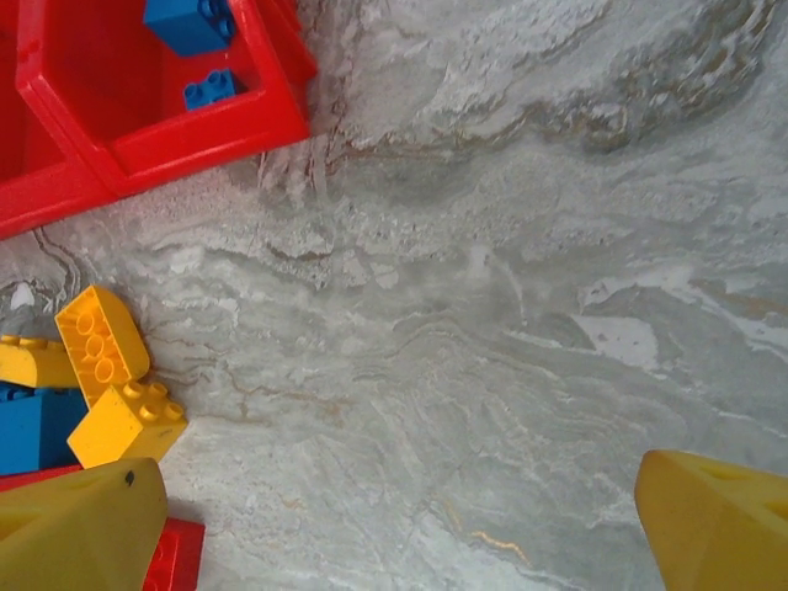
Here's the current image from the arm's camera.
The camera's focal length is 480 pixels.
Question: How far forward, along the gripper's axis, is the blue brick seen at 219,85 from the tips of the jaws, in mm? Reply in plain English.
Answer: Looking down the gripper's axis, the fingertips are behind the blue brick seen at 219,85 by 220 millimeters.

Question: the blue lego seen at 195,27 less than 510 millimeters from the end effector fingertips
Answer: Yes

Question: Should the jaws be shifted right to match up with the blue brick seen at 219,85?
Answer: No

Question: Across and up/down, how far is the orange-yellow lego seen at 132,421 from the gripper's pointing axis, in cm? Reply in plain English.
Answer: The in-plane displacement from the gripper axis to the orange-yellow lego seen at 132,421 amounts to 12.9 centimeters to the left and 8.2 centimeters down.

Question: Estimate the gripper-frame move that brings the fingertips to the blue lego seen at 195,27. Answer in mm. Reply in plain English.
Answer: Measured from the fingertips in gripper coordinates, the blue lego seen at 195,27 lies 119 millimeters to the left, 96 millimeters up and 253 millimeters forward.

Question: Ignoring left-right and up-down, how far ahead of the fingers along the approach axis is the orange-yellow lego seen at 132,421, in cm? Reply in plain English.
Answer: The forward distance from the fingertips along the gripper's axis to the orange-yellow lego seen at 132,421 is 11.5 centimeters.

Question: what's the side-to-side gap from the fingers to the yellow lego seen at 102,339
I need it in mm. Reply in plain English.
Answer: The side-to-side move that centers the gripper on the yellow lego seen at 102,339 is 161 millimeters to the left.

